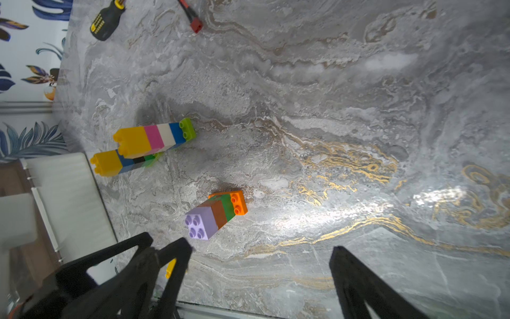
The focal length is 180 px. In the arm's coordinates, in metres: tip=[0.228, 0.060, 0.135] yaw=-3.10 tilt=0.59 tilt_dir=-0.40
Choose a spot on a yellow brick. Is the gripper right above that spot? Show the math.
Yellow brick: pixel (131, 138)
Where the gripper would land: (307, 181)
Error right in the picture ≈ -0.198 m
Error up in the picture ≈ 0.039 m
Picture right, in the arm's axes = (cos(yaw), sin(yaw)) = (cos(-3.10), sin(-3.10)) = (-0.999, -0.042)
Picture up, in the arm's axes = (-sin(yaw), cos(yaw)) = (0.042, -0.999)
Move = error right * picture right + error up * picture up = -0.198 * (-0.999, -0.042) + 0.039 * (0.042, -0.999) = (0.199, -0.031) m
Goal = tip + move = (0.228, 0.060) + (0.199, -0.031) = (0.427, 0.029) m
Distance to move = sqrt(0.199^2 + (-0.031)^2) = 0.201 m
Lined up (within 0.02 m)? 0.201 >= 0.02, so no
